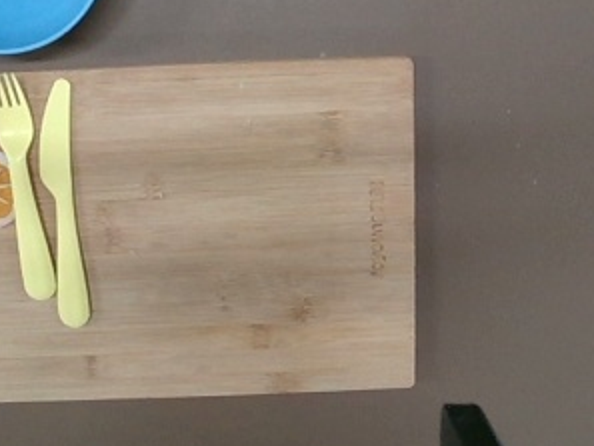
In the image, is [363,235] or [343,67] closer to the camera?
[343,67]

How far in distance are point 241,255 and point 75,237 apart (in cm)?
11.6

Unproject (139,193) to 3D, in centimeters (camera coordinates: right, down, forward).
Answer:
(-10.9, -2.1, 53.4)

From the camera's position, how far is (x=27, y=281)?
0.540 meters

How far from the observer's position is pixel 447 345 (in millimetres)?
584

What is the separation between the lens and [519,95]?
1.755 feet

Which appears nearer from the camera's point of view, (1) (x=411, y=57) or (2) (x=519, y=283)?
(1) (x=411, y=57)

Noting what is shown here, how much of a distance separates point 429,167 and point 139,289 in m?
0.221

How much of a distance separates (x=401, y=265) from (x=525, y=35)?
0.180 metres

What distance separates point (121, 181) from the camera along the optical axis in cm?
53.1

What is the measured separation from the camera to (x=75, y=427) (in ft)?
1.939

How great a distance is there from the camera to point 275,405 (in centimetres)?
59.2

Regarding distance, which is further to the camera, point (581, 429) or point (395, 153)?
point (581, 429)

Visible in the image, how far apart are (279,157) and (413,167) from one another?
0.304 feet

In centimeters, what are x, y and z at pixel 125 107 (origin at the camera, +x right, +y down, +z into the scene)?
(-11.7, -7.9, 51.7)

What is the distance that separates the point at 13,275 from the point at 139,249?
9.2cm

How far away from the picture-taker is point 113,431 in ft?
1.946

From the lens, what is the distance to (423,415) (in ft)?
1.965

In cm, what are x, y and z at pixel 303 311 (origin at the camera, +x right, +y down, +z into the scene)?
(0.4, 6.1, 56.2)

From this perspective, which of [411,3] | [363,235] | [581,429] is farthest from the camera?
[581,429]

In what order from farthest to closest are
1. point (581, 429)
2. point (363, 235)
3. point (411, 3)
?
point (581, 429)
point (363, 235)
point (411, 3)

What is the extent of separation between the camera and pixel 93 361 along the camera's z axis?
1.859 feet

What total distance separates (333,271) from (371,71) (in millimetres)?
143
